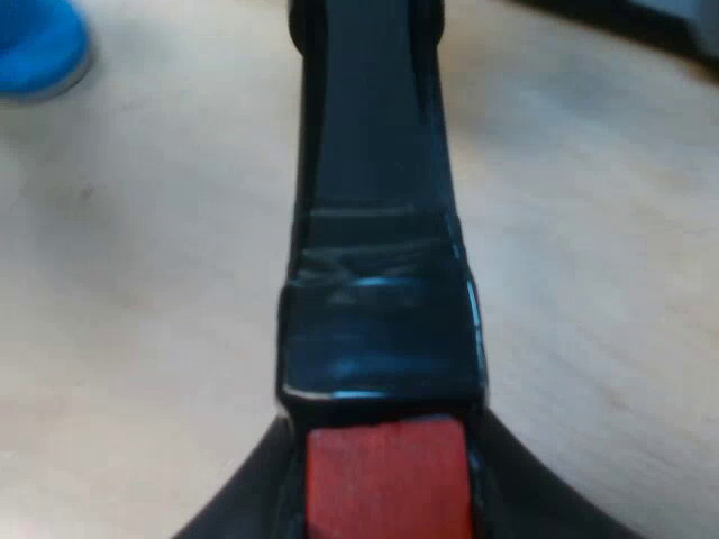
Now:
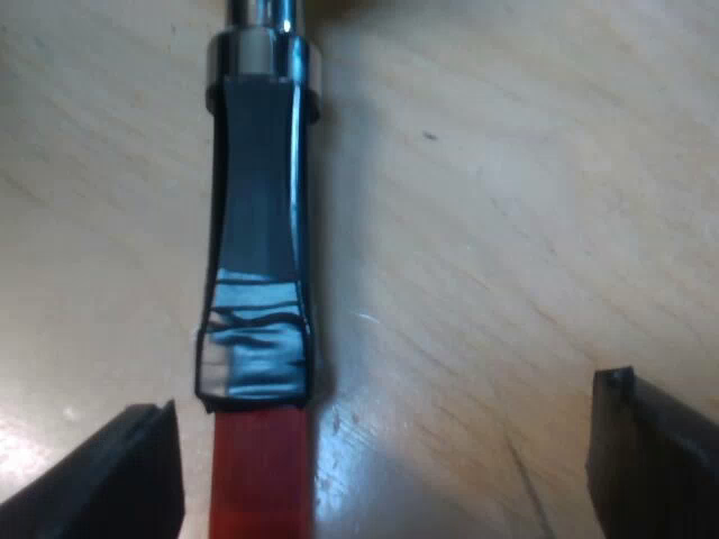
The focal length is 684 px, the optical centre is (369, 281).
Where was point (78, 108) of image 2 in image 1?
[178, 258]
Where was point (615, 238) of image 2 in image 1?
[602, 317]
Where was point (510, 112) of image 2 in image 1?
[508, 231]
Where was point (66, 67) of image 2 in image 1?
[166, 229]
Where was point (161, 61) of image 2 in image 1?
[238, 218]
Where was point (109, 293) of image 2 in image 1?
[216, 398]
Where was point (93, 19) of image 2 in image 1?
[183, 192]
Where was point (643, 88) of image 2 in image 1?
[604, 204]
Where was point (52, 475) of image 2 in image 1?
on the gripper
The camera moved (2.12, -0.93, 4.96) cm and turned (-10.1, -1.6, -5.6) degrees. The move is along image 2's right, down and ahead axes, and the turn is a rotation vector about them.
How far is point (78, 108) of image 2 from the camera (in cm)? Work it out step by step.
In image 1: (178, 258)
Lens distortion: small
With the camera's turn undone = (178, 258) rotated by (10.1, 1.6, 5.6) degrees = (203, 118)
Disparity in x = 203 − 78 = 125 px
Pixels from centre = 203 − 369 = -166 px
Depth = (focal length × move right − pixels from centre × move ahead) / disparity = (684 × 2.12 − (-166) × 4.96) / 125 = (1450.08 − (-823.36)) / 125 = 2273.44 / 125 = 18.2 cm
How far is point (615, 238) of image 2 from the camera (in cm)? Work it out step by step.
In image 1: (602, 317)
Lens distortion: small
With the camera's turn undone = (602, 317) rotated by (10.1, 1.6, 5.6) degrees = (626, 220)
Disparity in y = 220 − 238 = -18 px
Pixels from centre = 220 − 281 = -61 px
Depth = (focal length × move down − pixels from centre × move ahead) / disparity = (684 × (-0.93) − (-61) × 4.96) / (-18) = (-636.12 − (-302.56)) / (-18) = -333.56 / (-18) = 18.5 cm
